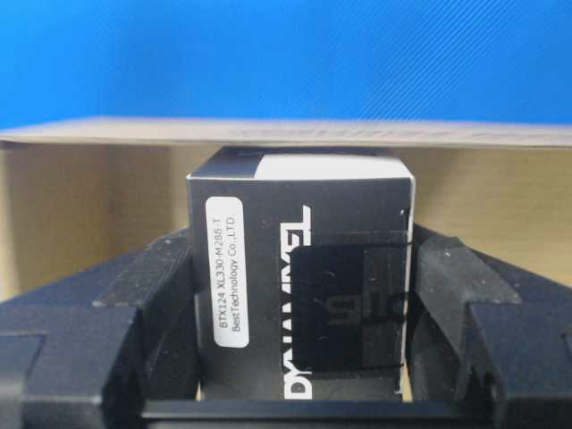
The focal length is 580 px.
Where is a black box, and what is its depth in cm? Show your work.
Pixel: (302, 230)
Endpoints: (194, 273), (409, 274)
Apparent span = sqrt((409 - 194)^2 + (274 - 273)^2) = 215 px
Physical span: about 4.5 cm
Depth = focal length * physical span / apparent span = 580 * 4.5 / 215 = 12.1 cm
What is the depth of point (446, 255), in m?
0.117
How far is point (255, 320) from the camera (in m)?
0.124
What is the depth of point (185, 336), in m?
0.131
